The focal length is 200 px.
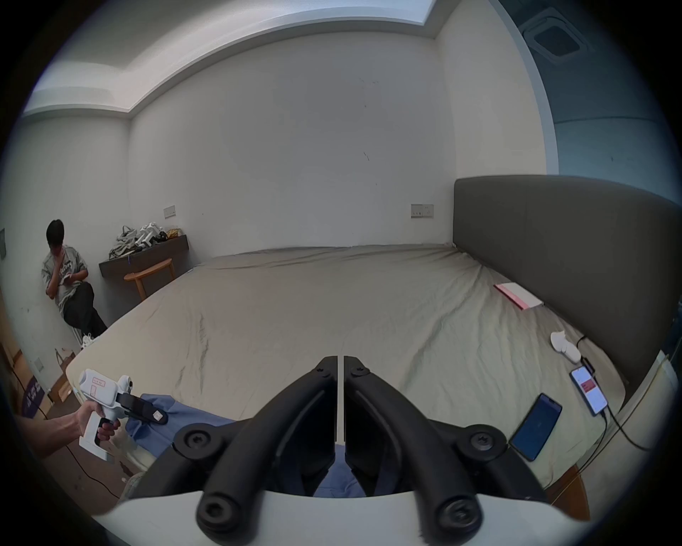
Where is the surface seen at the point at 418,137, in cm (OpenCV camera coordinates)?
(54.5, -95.9, 115.1)

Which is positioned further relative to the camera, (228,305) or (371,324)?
(228,305)

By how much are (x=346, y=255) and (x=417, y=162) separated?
0.834m

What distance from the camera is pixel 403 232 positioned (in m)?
1.410

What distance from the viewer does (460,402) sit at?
304 mm

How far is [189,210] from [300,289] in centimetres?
140.7

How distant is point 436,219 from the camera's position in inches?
53.46

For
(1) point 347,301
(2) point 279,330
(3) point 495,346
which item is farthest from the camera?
(1) point 347,301

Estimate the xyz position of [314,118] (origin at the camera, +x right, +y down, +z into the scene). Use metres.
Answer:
(-0.187, -1.079, 1.135)

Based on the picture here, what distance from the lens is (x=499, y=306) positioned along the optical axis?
58.1cm

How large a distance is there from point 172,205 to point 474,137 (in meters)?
2.452

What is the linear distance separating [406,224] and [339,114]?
36.82 inches

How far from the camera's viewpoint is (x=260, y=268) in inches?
44.73

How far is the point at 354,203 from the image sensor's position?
1.352 metres

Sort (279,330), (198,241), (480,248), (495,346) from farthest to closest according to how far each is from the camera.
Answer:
1. (198,241)
2. (480,248)
3. (279,330)
4. (495,346)

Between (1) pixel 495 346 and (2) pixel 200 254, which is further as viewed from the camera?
(2) pixel 200 254

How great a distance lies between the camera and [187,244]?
1.481 metres

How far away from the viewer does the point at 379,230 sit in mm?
1412

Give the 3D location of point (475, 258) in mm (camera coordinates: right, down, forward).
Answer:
(825, -90, 1058)

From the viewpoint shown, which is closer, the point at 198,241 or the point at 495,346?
the point at 495,346

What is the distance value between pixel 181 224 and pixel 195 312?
128.6 centimetres

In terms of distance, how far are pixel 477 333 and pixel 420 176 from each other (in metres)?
1.167

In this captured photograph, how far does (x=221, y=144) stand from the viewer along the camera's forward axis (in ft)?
3.902
